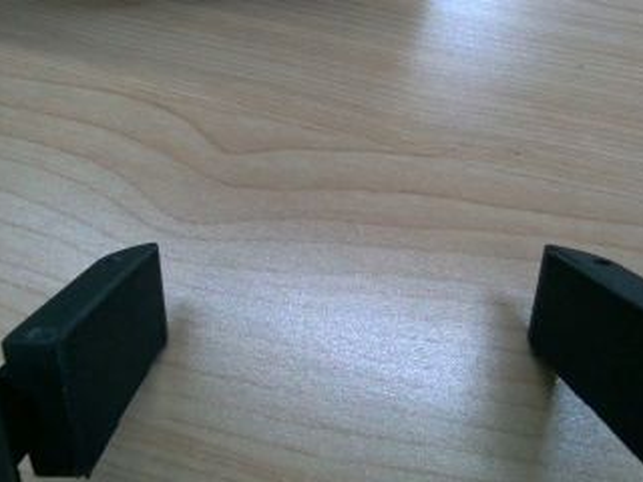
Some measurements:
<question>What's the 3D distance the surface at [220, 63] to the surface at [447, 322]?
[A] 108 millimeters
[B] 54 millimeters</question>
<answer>A</answer>
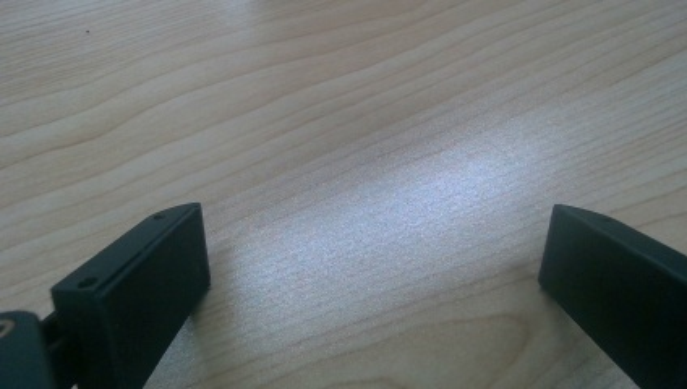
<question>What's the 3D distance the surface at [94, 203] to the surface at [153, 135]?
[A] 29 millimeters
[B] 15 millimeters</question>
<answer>A</answer>
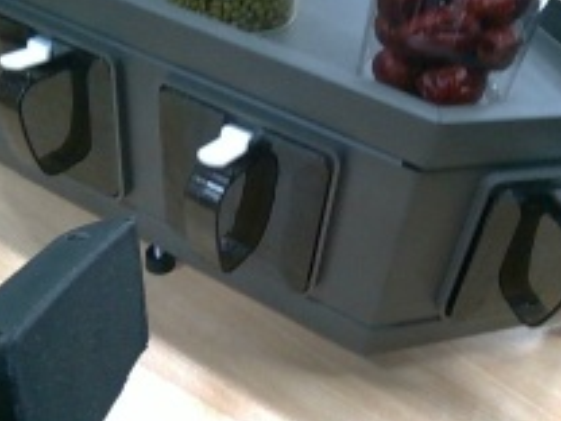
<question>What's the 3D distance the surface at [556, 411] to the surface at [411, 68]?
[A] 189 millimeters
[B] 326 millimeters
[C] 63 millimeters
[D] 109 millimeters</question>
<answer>A</answer>
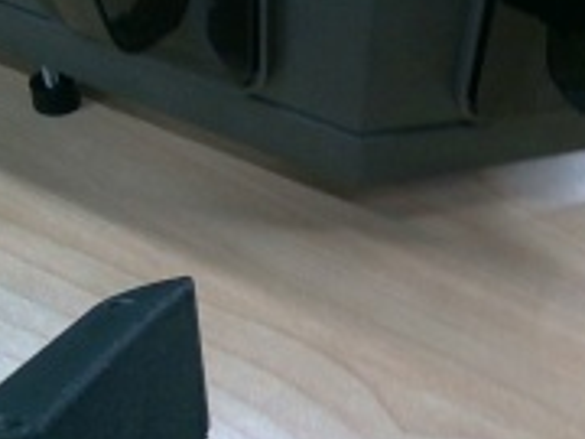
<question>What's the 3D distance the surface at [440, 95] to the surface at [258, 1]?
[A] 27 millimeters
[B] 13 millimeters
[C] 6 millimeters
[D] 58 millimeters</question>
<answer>D</answer>
